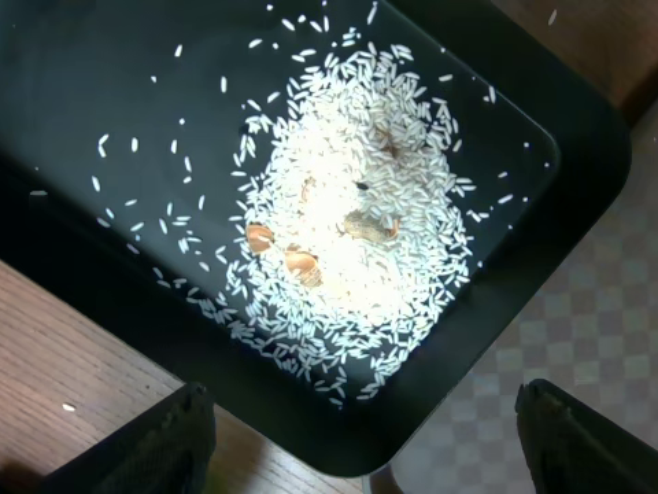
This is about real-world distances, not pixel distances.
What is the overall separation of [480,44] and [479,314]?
0.113m

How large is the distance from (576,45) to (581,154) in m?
0.049

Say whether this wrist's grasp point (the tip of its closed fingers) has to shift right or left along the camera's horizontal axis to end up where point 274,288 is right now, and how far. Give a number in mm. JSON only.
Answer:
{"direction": "left", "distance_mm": 32}

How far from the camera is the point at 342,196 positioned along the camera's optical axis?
0.197 meters

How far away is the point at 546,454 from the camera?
0.271 feet

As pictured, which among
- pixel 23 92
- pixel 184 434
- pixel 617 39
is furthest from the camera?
pixel 23 92

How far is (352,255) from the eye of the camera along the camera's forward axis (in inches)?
7.97

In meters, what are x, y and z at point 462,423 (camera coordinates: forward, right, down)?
(0.222, 0.068, 0.090)

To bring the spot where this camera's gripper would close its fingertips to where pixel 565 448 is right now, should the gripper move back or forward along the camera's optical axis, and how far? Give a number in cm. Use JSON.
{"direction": "back", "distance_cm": 2.0}

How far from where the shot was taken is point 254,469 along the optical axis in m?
0.240

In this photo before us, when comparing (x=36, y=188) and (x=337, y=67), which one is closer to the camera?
(x=337, y=67)

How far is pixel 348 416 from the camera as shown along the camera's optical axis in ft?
0.732

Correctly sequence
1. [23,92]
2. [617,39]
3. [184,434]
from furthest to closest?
[23,92]
[617,39]
[184,434]

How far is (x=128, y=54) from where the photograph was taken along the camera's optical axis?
0.663ft

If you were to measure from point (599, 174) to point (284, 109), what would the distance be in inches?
5.32

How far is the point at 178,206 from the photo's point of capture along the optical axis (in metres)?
0.213

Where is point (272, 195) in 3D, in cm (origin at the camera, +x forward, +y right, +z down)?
(20.5, -2.5, -2.3)

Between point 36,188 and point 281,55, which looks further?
point 36,188

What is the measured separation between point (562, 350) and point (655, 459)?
6.68 inches

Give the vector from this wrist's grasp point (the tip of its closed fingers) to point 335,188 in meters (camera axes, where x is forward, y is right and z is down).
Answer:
(0.102, -0.003, -0.060)

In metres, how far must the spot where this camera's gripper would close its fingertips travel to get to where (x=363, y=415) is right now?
0.137

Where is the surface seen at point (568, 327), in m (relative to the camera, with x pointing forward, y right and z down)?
(0.208, 0.117, 0.039)

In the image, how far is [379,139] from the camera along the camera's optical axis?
19.5cm

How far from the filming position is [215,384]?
194mm

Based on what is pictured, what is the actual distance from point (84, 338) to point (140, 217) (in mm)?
72

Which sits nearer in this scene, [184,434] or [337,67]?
[184,434]
